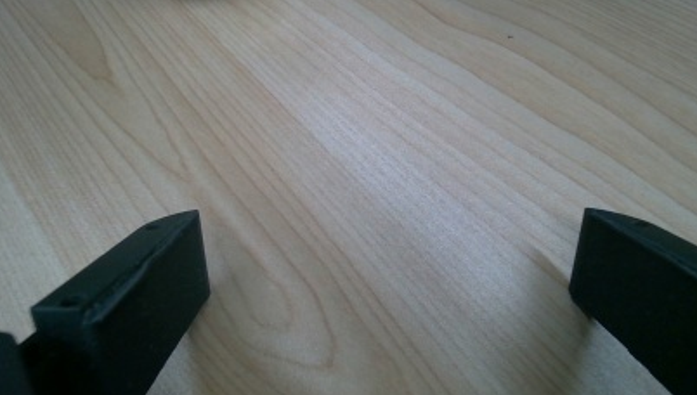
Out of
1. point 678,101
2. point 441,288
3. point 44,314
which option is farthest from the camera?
point 678,101

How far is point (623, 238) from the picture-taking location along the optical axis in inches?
2.76

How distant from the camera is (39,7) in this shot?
0.164 m

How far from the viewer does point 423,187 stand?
0.115 metres

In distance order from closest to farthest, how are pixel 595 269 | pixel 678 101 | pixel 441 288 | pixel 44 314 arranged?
pixel 44 314 → pixel 595 269 → pixel 441 288 → pixel 678 101

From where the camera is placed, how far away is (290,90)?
0.135m

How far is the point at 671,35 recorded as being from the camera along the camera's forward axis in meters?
0.140

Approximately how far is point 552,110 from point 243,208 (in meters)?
0.106

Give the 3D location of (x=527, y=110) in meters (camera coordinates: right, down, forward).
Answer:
(0.061, -0.030, 0.126)

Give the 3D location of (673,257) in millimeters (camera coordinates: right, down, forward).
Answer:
(54, 10, 61)

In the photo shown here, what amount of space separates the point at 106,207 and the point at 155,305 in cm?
6.6

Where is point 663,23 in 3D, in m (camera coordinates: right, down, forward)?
(0.121, -0.067, 0.143)

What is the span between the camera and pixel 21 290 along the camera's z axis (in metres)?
0.107

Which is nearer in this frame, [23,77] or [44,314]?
[44,314]

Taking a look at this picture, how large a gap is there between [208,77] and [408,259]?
0.098 metres

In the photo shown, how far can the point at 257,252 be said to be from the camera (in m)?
0.109

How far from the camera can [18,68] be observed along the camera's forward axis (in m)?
0.149

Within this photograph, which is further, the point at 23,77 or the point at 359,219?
the point at 23,77

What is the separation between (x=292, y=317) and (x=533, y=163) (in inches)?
3.38

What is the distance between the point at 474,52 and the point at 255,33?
0.085 metres

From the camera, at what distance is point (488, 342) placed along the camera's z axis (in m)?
0.095

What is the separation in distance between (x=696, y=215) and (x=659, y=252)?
0.066m

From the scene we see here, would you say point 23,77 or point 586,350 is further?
point 23,77
